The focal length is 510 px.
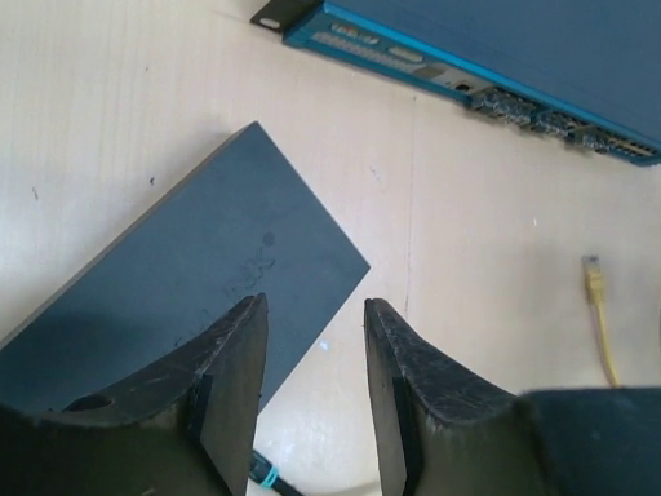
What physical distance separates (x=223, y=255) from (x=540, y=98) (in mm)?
252

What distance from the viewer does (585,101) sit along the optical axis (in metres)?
0.379

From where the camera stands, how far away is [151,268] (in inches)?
8.12

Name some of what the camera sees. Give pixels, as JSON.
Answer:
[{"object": "cyan band", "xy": [270, 477]}]

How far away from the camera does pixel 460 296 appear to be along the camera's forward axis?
34.9cm

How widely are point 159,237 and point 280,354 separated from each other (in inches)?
3.07

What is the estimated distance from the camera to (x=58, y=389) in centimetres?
18.4

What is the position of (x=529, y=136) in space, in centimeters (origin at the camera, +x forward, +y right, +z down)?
(40.9, 16.3, -9.1)

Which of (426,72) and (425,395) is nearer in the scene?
(425,395)

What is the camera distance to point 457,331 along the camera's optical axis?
34.5cm

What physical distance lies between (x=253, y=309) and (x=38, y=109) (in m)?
0.148

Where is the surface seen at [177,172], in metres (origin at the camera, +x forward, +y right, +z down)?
(0.242, -0.073, -0.036)

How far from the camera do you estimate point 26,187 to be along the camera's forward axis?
8.09 inches

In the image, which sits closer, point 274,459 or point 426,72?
point 274,459

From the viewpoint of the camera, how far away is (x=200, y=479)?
8.1 centimetres

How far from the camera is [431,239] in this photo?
337 millimetres

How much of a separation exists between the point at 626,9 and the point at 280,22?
33.6cm

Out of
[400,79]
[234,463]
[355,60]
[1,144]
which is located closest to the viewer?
[234,463]
